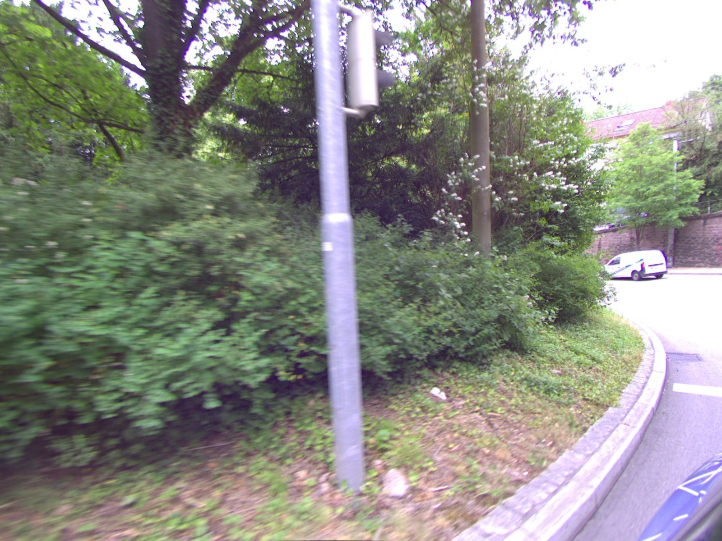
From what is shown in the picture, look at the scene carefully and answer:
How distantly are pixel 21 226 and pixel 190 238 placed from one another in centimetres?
118

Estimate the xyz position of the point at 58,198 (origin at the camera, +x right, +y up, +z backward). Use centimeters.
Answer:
(-220, 50, -312)

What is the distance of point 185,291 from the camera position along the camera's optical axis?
3102 millimetres

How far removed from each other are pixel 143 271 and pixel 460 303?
3.20 meters

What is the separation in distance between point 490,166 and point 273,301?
18.3 ft

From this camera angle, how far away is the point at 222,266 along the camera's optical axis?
3.05 metres

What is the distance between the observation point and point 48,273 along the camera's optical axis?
9.61 feet

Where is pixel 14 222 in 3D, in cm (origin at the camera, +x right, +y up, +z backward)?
(-233, 31, -287)

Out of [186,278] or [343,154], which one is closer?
[343,154]

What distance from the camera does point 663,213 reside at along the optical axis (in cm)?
3678

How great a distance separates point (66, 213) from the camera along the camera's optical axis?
2.97 metres

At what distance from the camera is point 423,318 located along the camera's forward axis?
15.3 ft

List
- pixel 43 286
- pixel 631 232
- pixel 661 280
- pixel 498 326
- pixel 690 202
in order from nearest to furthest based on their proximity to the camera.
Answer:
pixel 43 286 → pixel 498 326 → pixel 661 280 → pixel 690 202 → pixel 631 232

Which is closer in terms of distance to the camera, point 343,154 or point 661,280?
point 343,154

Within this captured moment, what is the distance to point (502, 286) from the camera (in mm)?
6750

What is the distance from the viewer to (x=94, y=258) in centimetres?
281

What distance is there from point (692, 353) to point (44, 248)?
10037 millimetres

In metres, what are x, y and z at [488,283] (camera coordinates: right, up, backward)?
(1.62, -0.16, -5.82)

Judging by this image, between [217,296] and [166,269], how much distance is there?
0.41 meters

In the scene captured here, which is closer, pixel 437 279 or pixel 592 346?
pixel 437 279

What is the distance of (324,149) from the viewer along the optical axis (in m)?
2.81

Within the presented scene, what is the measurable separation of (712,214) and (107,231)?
40783 millimetres

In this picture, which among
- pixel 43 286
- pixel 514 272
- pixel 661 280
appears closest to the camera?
pixel 43 286
